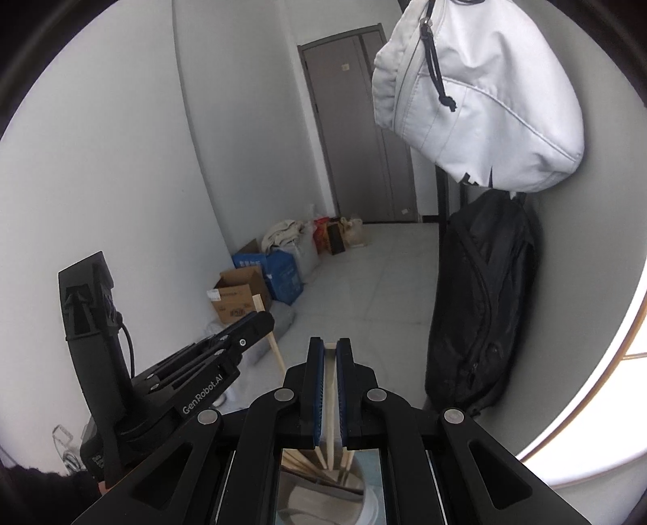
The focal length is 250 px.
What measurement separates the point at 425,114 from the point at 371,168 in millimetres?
2222

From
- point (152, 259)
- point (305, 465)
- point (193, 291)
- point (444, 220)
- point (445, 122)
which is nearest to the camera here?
point (445, 122)

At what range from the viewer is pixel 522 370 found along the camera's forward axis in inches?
11.44

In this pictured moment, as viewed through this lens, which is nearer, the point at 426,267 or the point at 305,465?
the point at 305,465

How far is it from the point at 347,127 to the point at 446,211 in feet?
5.809

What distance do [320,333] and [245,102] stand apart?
1.584 meters

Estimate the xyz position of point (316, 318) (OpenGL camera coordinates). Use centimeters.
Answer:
(-8.2, -21.0, -134.7)

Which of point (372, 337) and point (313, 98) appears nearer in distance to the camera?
point (372, 337)

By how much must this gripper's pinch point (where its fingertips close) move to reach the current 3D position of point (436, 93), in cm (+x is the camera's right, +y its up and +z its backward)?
(8.9, 19.5, -2.5)

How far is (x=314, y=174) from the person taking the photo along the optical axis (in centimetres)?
228.1

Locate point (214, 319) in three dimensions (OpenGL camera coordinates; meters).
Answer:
(-0.642, -0.215, -1.246)

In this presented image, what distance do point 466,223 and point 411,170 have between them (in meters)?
2.024

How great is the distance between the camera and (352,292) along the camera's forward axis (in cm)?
149.6

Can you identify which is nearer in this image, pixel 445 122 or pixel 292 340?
pixel 445 122

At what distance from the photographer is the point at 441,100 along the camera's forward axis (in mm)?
137

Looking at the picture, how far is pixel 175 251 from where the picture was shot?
1.015 m

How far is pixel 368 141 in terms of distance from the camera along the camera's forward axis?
2.037 meters

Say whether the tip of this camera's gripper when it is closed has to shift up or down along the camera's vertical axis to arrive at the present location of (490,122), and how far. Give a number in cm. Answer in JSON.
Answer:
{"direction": "up", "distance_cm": 18.2}

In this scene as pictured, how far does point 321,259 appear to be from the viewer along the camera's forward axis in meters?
1.949

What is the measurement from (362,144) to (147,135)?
1.846 metres

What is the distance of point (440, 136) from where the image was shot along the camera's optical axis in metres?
0.197

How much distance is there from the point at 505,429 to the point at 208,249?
1.389 meters

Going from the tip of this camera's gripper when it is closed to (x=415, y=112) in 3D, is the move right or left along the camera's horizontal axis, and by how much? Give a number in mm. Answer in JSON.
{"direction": "right", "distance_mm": 76}

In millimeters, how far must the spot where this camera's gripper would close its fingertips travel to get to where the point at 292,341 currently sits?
1145

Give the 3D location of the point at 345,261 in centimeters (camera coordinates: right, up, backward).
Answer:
(10.8, 14.0, -185.0)

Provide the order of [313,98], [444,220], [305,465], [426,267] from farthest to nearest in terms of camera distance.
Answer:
[313,98], [426,267], [444,220], [305,465]

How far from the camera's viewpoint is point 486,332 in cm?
28.6
